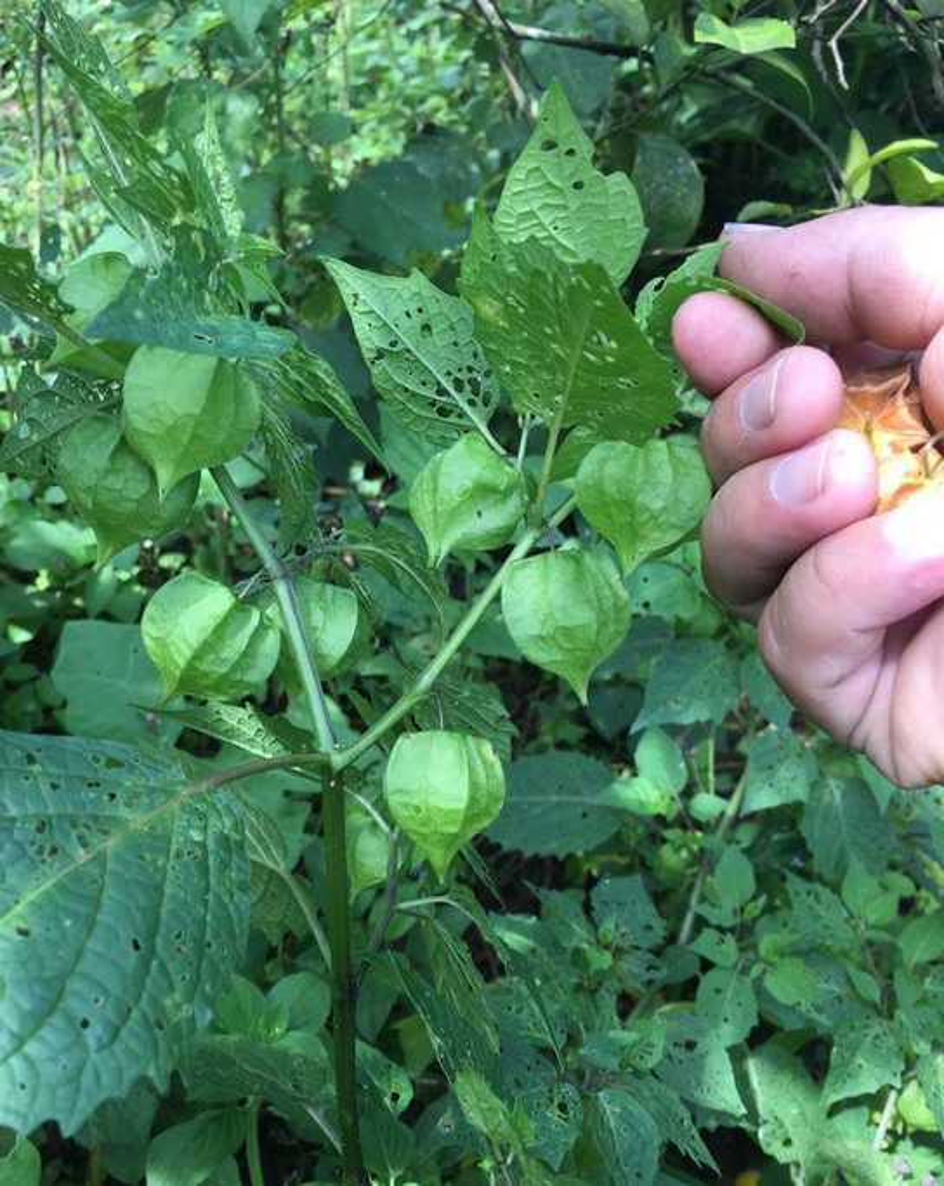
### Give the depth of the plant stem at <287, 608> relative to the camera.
Looks like 36.8 cm.

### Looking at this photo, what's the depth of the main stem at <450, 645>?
About 35.6 cm.

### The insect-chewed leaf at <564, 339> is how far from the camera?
It's 31.9 cm away.

